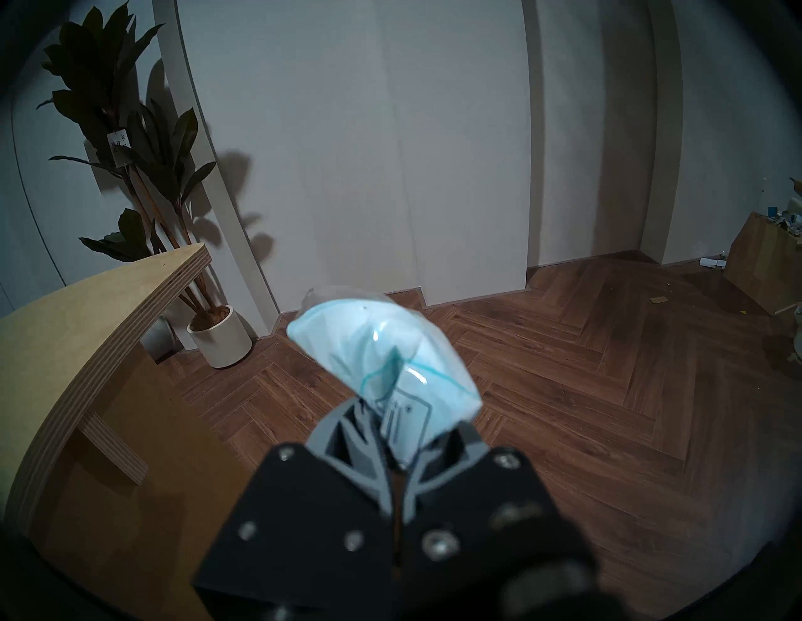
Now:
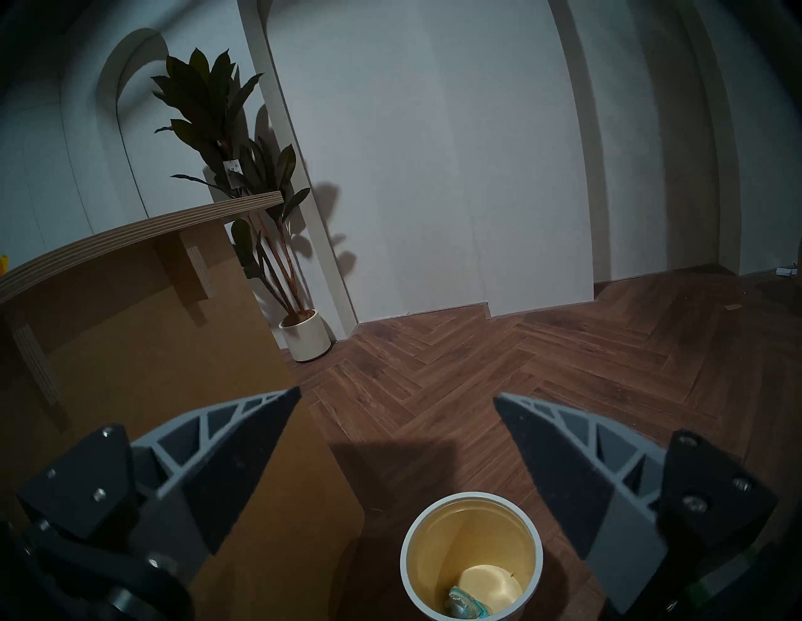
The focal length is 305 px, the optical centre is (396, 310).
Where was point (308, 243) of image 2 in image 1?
[215, 228]
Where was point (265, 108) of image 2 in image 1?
[161, 63]
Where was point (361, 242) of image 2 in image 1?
[279, 221]
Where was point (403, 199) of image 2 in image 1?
[330, 175]
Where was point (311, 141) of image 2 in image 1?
[216, 101]
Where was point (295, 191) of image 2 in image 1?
[196, 165]
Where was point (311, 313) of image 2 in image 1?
[225, 311]
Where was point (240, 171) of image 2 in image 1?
[127, 143]
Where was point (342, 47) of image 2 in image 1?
out of view
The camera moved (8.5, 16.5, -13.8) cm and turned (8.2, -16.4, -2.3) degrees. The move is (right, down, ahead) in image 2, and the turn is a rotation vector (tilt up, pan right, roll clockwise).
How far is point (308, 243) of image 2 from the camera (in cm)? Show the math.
In image 1: (215, 228)
Lens distortion: too large to triangulate
Depth by eye ≈ 154.1 cm
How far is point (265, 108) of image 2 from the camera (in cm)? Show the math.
In image 1: (161, 63)
Lens distortion: too large to triangulate
Depth by eye ≈ 129.5 cm
